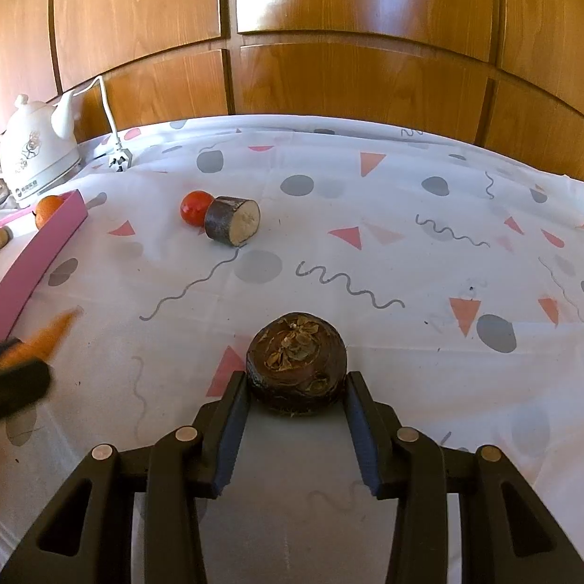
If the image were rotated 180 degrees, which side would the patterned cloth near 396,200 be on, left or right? left
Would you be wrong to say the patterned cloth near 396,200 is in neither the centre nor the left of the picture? no
